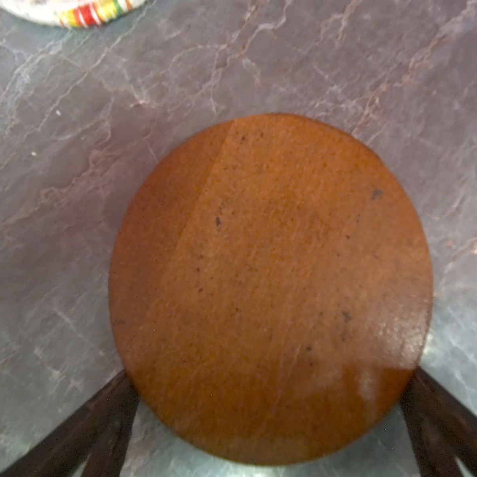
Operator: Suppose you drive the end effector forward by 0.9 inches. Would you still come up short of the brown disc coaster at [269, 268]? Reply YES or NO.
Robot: NO.
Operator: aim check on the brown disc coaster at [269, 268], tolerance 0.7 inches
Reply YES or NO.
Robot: NO.
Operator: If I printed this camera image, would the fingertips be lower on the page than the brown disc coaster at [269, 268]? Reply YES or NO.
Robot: YES.
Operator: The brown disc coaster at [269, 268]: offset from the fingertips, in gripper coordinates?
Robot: 0.1 inches right, 1.5 inches up, 0.5 inches forward.
